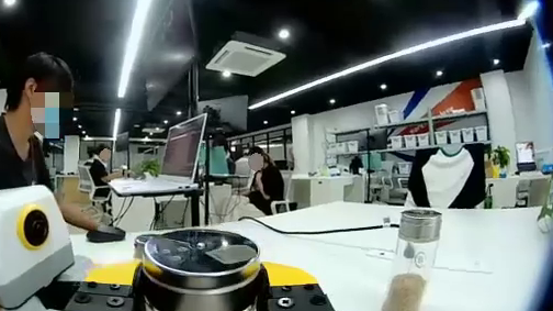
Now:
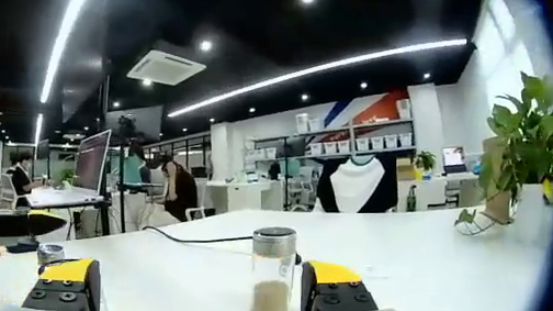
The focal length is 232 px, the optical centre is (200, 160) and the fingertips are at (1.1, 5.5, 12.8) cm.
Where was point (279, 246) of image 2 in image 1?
[428, 228]
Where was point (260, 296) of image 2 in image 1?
[397, 290]
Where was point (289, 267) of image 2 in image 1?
[426, 256]
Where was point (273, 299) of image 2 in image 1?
[410, 294]
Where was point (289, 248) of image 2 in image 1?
[435, 232]
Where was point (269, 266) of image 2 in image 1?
[407, 254]
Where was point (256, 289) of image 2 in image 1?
[393, 283]
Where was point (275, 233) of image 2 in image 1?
[424, 214]
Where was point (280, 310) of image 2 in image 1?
[414, 307]
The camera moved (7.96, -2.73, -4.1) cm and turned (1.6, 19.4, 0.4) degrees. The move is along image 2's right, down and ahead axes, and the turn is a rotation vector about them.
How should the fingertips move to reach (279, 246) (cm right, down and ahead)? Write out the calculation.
Same point in image 1: (428, 228)
Lens distortion: too large to triangulate
Estimated depth ≈ 23.8 cm
Right of the camera ≈ 8.9 cm
Down from the camera ≈ 9.7 cm
Offset = (right, down, depth) - fingertips = (8.9, 9.7, 23.8) - (1.1, 5.5, 12.8) = (7.8, 4.2, 11.0) cm
If I closed now, would that point be between the fingertips? no
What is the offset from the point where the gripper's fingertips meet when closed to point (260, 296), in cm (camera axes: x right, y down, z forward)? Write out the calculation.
Same point in image 1: (397, 290)
Lens distortion: too large to triangulate
Estimated depth ≈ 24.2 cm
Right of the camera ≈ 7.4 cm
Down from the camera ≈ 16.6 cm
Offset = (right, down, depth) - fingertips = (7.4, 16.6, 24.2) - (1.1, 5.5, 12.8) = (6.3, 11.1, 11.4) cm
If I closed now, would that point be between the fingertips? no
